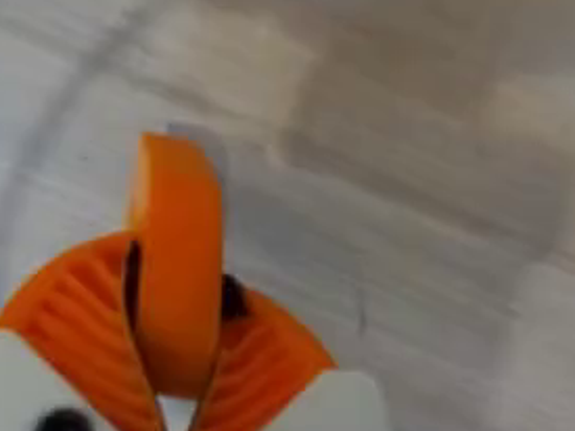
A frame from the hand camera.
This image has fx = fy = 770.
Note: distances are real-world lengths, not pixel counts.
| Euclidean the point at (417,427)–the point at (402,386) | 18 mm |
| the point at (105,409) camera depth | 148 mm |
| sensor-to-point at (400,78) distance | 264 mm |
| the point at (402,386) range from camera | 294 mm |
| the point at (415,86) distance from viewpoint | 265 mm |
| the point at (417,427) camera range | 298 mm |
| the point at (352,289) camera range | 283 mm |
| depth of the point at (555,74) | 266 mm |
